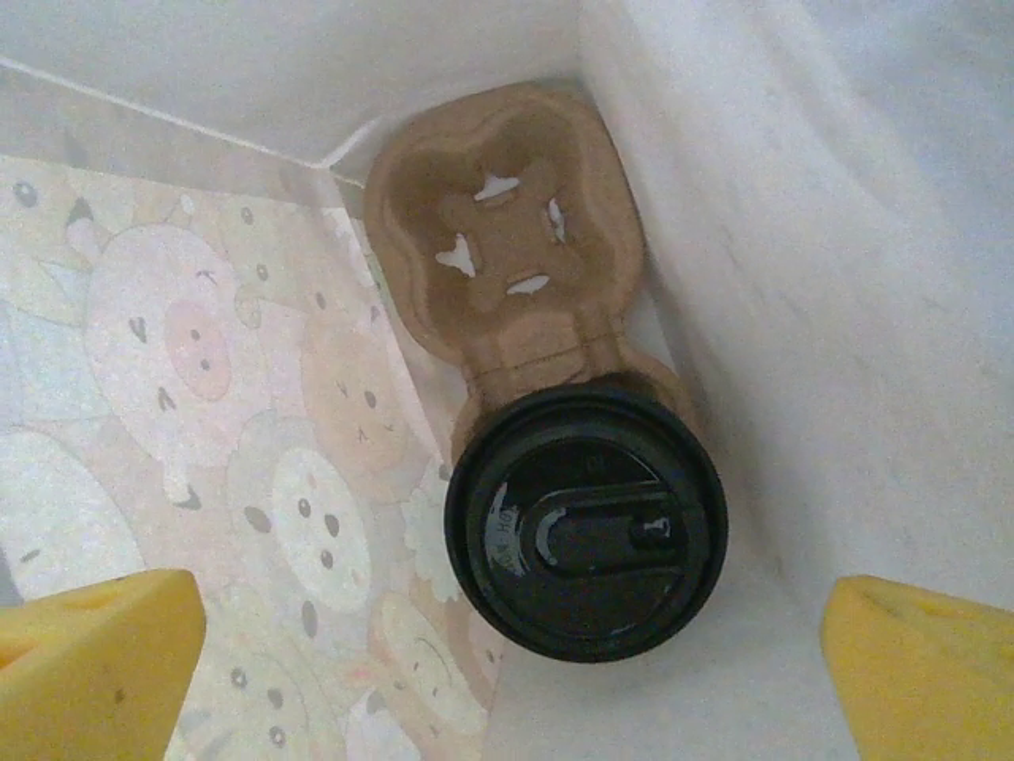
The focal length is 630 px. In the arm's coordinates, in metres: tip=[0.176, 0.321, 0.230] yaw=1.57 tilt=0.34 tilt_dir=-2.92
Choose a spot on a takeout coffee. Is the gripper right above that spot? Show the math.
Takeout coffee: pixel (583, 525)
Spot straight below the gripper: (535, 452)
Error right in the picture: about 0.015 m
Error up in the picture: about -0.022 m
Picture right, in the arm's axes = (cos(yaw), sin(yaw)) = (cos(1.57), sin(1.57)) = (0.001, 1.000)
Picture up, in the arm's axes = (-sin(yaw), cos(yaw)) = (-1.000, 0.001)
Move = error right * picture right + error up * picture up = 0.015 * (0.001, 1.000) + (-0.022) * (-1.000, 0.001) = (0.022, 0.015) m
Target = tip + move = (0.176, 0.321) + (0.022, 0.015) = (0.198, 0.336) m
Distance to move = sqrt(0.022^2 + 0.015^2) = 0.027 m
Lined up (within 0.02 m)? 0.027 >= 0.02, so no
